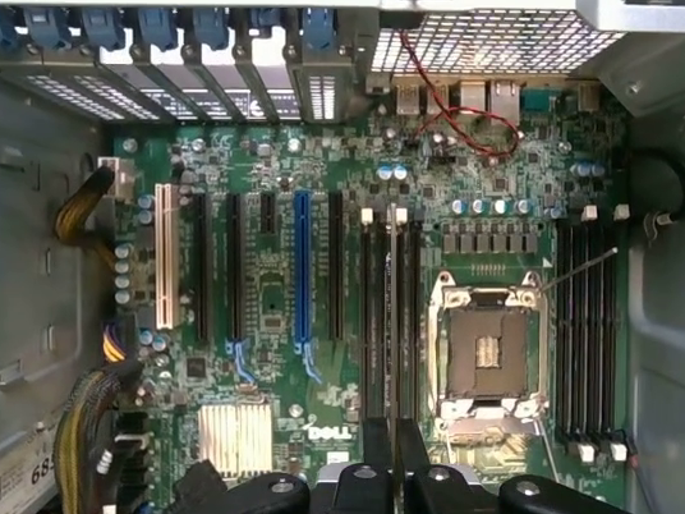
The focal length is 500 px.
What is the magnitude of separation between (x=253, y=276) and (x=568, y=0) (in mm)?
222

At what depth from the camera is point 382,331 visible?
31.4 cm

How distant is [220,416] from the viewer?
12.33 inches

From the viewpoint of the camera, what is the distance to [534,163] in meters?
0.313

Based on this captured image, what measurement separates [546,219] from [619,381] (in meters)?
0.114

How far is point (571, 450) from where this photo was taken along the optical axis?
30.9cm

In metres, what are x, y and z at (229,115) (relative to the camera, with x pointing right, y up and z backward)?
(-0.066, 0.083, -0.292)

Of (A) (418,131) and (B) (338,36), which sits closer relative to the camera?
(B) (338,36)

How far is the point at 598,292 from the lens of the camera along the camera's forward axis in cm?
31.6

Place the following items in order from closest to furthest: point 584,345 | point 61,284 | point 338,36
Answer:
point 338,36 → point 61,284 → point 584,345

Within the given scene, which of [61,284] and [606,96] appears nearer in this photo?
[61,284]

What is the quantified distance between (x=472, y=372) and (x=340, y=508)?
245mm

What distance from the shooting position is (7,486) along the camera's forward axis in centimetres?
22.5

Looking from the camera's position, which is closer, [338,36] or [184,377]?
[338,36]

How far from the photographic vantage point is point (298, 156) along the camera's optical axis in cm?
31.1

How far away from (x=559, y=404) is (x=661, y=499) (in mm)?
73

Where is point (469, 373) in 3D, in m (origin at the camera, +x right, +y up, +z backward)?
(0.080, -0.073, -0.317)

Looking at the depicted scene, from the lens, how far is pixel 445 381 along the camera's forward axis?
1.040 feet

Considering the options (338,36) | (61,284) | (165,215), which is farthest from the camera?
(165,215)

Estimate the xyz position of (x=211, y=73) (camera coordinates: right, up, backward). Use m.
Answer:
(-0.056, 0.079, -0.215)

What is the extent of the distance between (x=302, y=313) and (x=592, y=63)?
0.211m

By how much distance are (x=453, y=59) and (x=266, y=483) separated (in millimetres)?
222

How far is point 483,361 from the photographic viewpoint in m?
0.317
